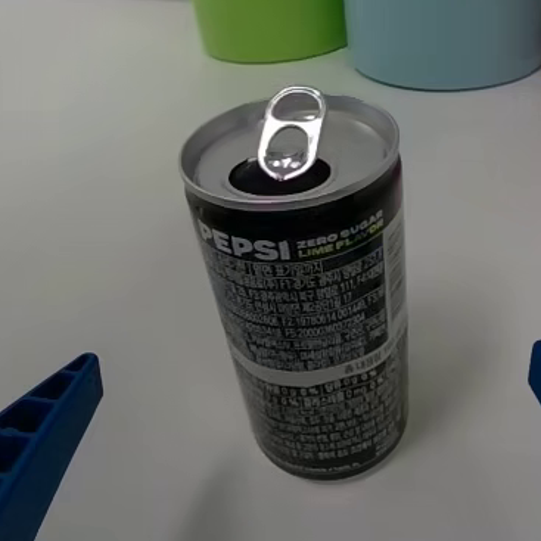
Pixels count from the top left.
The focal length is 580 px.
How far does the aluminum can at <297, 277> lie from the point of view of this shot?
12.7 cm
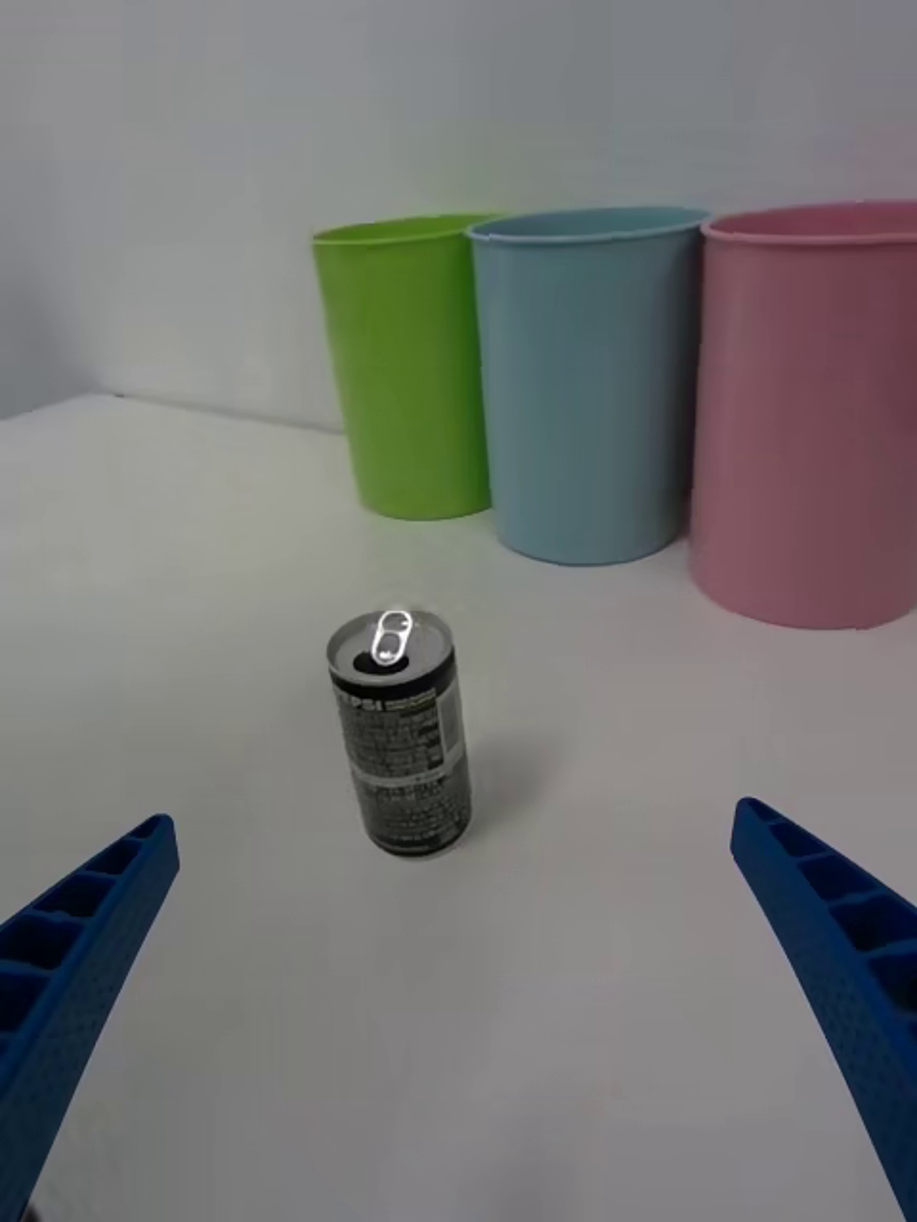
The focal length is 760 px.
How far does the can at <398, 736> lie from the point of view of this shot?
30.1 cm
